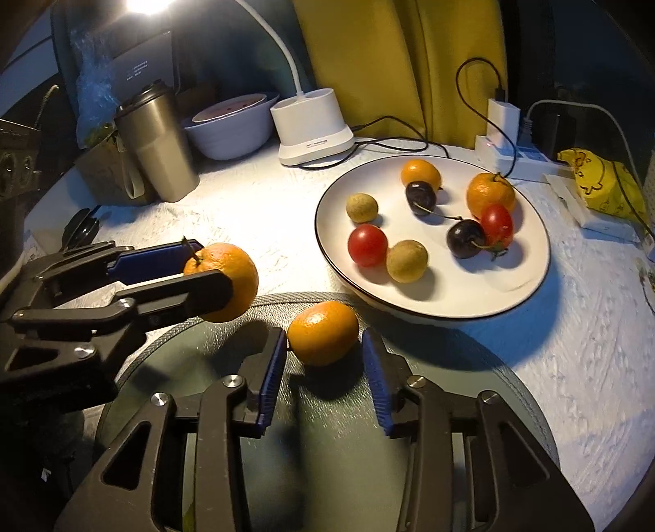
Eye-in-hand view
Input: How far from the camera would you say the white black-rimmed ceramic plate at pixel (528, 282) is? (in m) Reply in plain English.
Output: The white black-rimmed ceramic plate at pixel (528, 282) appears at a camera distance of 0.118 metres.
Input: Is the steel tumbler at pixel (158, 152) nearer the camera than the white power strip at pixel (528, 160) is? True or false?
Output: false
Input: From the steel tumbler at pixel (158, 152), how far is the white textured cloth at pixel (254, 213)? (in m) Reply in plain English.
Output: The distance of the steel tumbler at pixel (158, 152) from the white textured cloth at pixel (254, 213) is about 0.163 metres.
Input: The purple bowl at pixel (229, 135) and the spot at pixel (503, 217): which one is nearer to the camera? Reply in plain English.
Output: Of the purple bowl at pixel (229, 135) and the spot at pixel (503, 217), the shallower in depth is the spot at pixel (503, 217).
